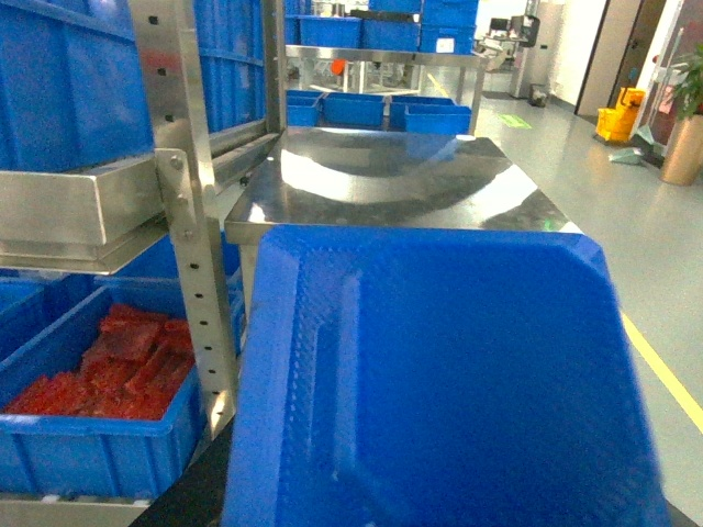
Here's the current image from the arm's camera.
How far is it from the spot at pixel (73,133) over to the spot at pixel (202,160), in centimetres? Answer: 14.5 centimetres
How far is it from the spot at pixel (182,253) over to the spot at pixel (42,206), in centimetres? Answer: 18.6 centimetres
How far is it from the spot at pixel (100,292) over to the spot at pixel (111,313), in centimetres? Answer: 5.5 centimetres
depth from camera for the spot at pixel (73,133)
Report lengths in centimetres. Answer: 51.3 centimetres
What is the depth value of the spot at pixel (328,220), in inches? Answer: 26.6 inches
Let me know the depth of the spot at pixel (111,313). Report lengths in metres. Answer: 1.053 metres
